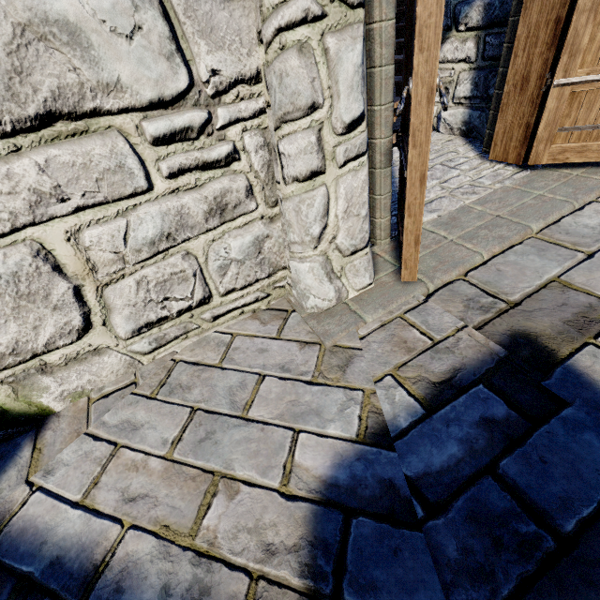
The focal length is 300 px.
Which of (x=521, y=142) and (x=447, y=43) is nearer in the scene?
(x=521, y=142)

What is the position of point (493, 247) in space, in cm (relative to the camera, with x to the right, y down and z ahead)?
(142, -39, 221)

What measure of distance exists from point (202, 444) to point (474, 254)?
2.16 m

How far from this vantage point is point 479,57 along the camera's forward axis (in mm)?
3500

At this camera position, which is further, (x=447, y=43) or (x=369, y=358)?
(x=447, y=43)

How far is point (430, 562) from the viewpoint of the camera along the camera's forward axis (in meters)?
1.02

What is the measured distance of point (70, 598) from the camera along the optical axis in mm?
1127

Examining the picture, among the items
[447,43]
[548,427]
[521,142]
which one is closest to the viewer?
[548,427]

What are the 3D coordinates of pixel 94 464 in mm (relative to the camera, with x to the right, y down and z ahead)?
(-1025, 819, 1494)

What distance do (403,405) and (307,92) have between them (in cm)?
150

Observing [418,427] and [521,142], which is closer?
[418,427]

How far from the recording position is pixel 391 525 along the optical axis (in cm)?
112

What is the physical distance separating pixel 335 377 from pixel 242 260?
0.91m

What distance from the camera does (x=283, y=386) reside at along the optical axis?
5.43ft

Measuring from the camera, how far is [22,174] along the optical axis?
121cm

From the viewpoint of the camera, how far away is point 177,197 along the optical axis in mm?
1526

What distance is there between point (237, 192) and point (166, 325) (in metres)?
0.93

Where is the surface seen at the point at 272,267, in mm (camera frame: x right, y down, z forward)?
(-187, -219, 2033)

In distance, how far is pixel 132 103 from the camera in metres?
1.26

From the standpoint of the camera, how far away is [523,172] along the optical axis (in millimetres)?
3023

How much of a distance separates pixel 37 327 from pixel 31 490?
0.79m

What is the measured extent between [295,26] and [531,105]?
2.73 m

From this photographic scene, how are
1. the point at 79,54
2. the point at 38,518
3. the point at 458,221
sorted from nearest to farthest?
the point at 79,54 < the point at 38,518 < the point at 458,221
